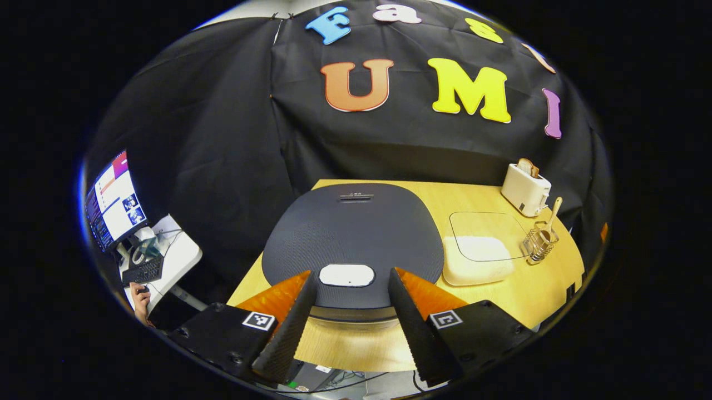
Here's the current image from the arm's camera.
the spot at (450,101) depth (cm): 49.3
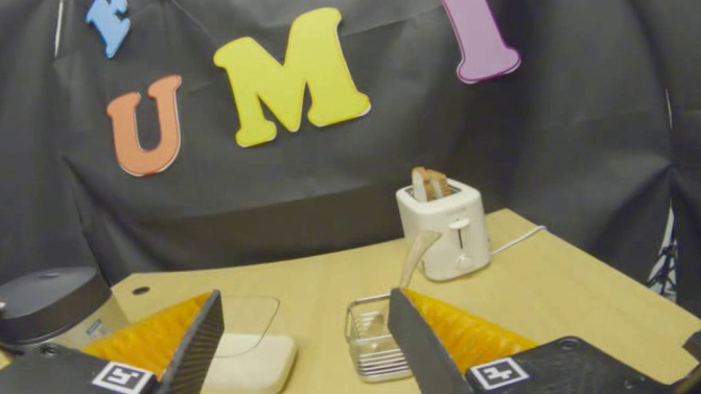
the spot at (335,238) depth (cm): 84.7
